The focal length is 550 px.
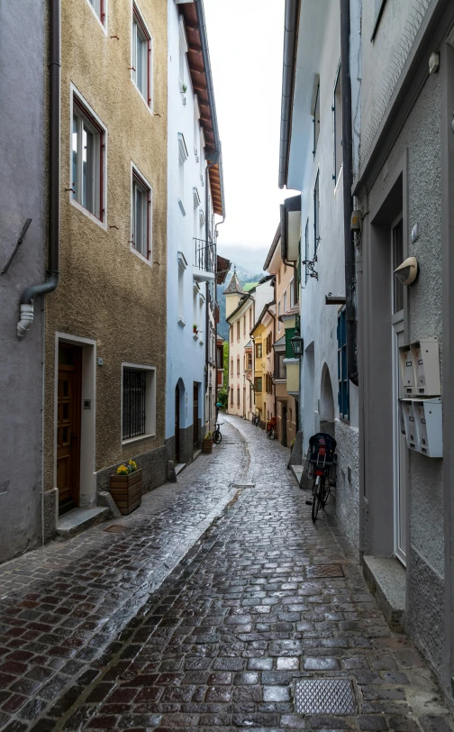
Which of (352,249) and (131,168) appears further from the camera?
(131,168)

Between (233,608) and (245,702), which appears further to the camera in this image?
(233,608)

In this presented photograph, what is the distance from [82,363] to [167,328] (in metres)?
4.78

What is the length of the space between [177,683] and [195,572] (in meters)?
2.23

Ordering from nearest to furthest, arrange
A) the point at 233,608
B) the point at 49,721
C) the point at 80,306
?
1. the point at 49,721
2. the point at 233,608
3. the point at 80,306

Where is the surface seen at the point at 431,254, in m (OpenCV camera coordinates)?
(1.19, -0.65, 3.20)

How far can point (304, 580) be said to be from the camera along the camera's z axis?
5059 millimetres

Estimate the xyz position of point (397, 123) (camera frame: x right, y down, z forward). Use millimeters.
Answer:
(1223, -1740, 3930)

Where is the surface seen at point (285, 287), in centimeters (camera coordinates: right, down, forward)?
(271, -367, 2556)

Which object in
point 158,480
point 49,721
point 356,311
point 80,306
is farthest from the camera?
point 158,480

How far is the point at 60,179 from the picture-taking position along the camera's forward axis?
262 inches

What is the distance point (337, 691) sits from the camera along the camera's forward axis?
3.08m

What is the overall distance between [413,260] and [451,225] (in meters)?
0.69

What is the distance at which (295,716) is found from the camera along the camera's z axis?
2.88 m

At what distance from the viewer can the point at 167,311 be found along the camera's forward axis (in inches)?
500

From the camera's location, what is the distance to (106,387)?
843 cm

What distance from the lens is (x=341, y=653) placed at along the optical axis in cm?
354

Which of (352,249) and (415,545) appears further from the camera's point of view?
(352,249)

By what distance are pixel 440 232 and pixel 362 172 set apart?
224 cm

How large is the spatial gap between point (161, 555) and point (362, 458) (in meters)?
2.51

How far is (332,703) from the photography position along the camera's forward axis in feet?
9.76

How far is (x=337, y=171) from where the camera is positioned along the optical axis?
7.49m

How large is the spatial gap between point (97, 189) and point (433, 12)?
6224 millimetres
